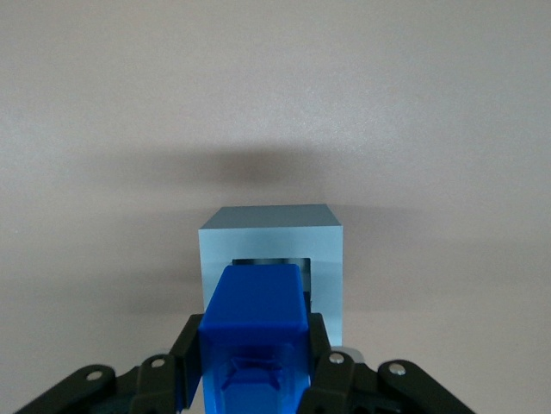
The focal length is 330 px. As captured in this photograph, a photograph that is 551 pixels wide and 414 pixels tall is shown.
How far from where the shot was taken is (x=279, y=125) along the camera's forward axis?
27.4 centimetres

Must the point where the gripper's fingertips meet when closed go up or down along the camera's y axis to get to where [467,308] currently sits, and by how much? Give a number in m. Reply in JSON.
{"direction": "down", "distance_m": 0.039}

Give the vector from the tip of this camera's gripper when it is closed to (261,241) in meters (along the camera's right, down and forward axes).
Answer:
(-0.002, -0.032, 0.055)

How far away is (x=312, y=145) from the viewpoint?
0.909ft

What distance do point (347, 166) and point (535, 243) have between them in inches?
7.17

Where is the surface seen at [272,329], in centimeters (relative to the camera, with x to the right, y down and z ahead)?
(-0.3, 4.7, 12.7)

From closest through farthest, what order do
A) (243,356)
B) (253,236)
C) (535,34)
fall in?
(243,356)
(253,236)
(535,34)

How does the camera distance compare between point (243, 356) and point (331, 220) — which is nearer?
point (243, 356)

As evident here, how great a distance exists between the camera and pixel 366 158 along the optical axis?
278mm

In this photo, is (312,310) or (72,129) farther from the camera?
(72,129)

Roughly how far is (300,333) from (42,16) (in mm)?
310

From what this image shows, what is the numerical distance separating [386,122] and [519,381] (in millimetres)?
276

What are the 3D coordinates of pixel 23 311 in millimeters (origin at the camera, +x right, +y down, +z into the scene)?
(-237, 96, 304)

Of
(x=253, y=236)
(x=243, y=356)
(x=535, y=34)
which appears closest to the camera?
(x=243, y=356)

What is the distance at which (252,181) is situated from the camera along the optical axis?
0.282 metres

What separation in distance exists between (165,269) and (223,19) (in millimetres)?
215

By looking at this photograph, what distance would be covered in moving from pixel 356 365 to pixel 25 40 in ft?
1.096

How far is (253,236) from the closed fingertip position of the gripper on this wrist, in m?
0.064

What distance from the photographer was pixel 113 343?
30.9 centimetres

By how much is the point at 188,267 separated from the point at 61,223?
118 millimetres

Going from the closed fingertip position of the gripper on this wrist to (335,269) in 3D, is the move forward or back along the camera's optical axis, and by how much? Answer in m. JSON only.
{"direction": "forward", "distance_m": 0.056}

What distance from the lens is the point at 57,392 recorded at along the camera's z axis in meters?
0.093

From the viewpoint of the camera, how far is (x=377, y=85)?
0.269 m

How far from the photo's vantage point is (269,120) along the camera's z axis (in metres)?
0.274

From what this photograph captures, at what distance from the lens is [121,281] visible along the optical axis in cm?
29.8

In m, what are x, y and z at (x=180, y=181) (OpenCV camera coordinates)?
(-0.084, -0.022, 0.283)

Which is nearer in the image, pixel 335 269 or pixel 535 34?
pixel 335 269
